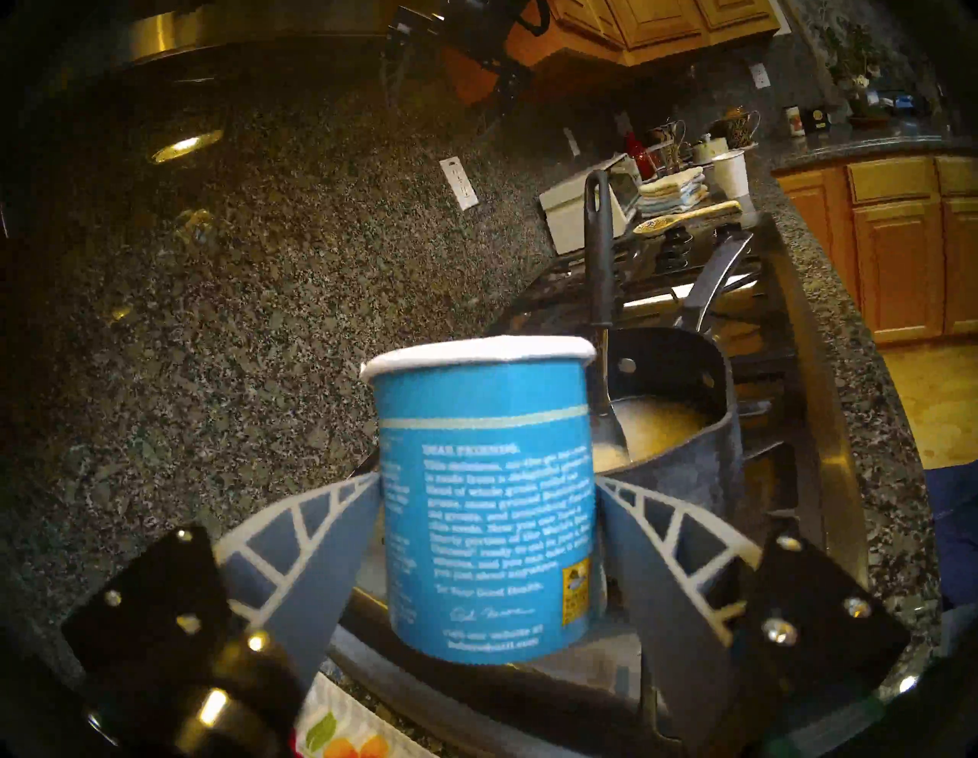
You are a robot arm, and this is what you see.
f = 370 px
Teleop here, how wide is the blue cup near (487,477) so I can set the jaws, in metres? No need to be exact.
~0.06 m
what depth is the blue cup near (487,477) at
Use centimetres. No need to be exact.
~9 cm
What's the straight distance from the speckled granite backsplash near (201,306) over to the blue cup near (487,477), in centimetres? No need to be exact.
~48 cm
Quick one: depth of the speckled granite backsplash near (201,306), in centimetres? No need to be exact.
~40 cm
